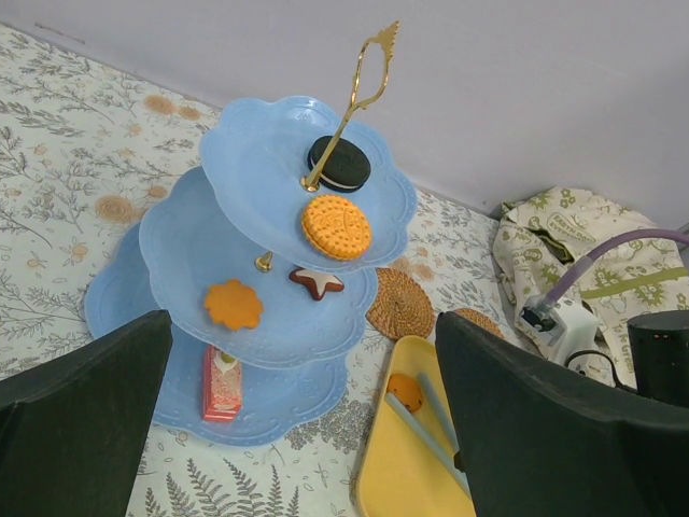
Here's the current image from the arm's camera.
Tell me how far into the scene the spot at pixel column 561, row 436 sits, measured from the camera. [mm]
Approximately 79 millimeters.
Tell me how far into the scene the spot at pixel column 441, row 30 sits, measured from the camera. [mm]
Approximately 604 millimeters.
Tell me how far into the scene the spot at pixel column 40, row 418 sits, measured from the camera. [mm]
Approximately 74 millimeters.
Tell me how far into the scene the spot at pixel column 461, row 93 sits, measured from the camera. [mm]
Approximately 672 millimeters.
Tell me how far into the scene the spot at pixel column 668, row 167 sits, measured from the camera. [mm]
Approximately 779 millimeters.
